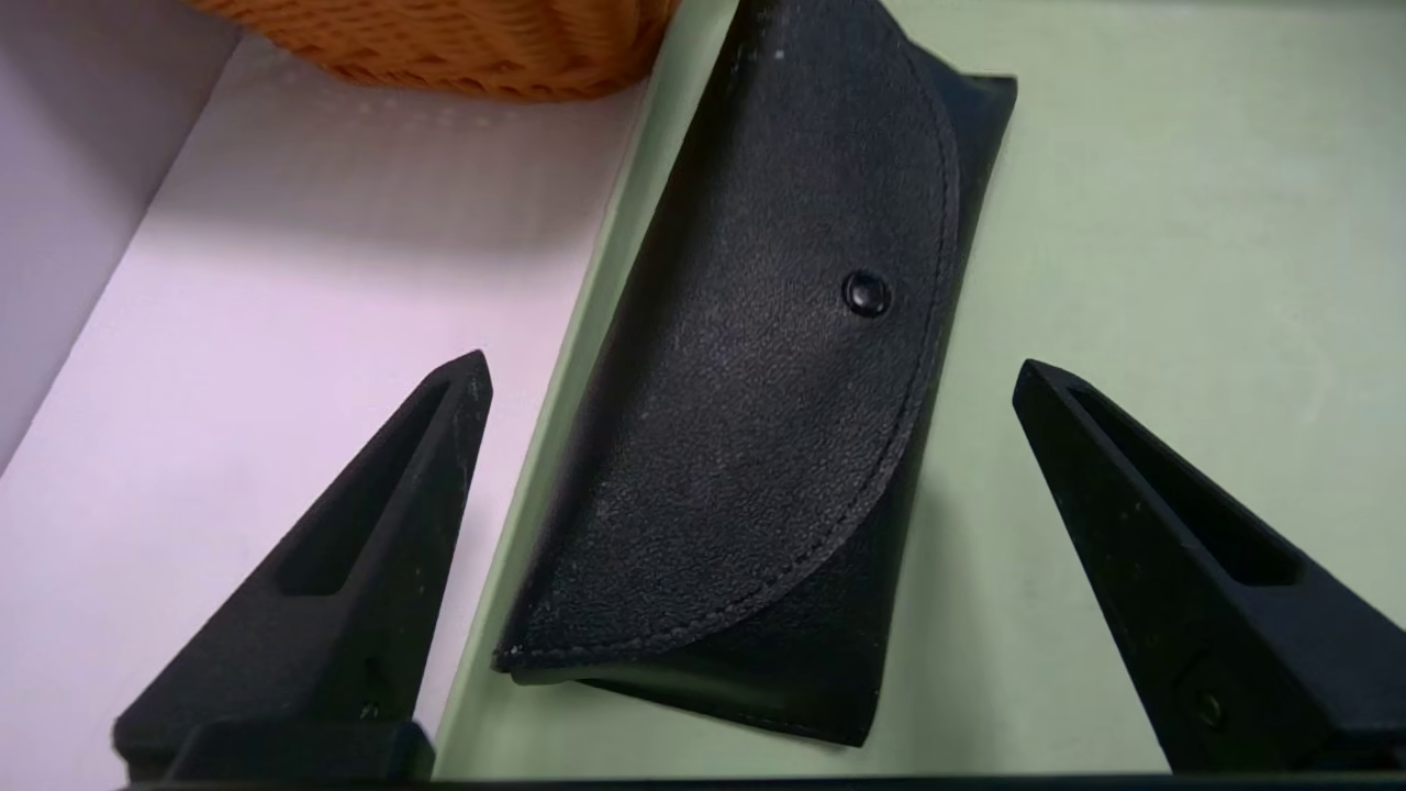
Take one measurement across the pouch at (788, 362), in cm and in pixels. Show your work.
Real size ≈ 6.7 cm
Endpoints: (613, 322), (933, 395)
Size in the image = √((933 - 613)² + (395 - 322)²) = 328 px
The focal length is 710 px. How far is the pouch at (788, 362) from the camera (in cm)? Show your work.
Distance from the camera = focal length × real size / size in the image = 710 × 6.7 / 328 = 14.5 cm
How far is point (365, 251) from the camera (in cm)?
21.3
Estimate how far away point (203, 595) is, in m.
0.185
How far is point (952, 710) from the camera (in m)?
0.143
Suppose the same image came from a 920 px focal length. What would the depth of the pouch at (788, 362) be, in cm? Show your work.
Distance from the camera = focal length × real size / size in the image = 920 × 6.7 / 328 = 18.8 cm
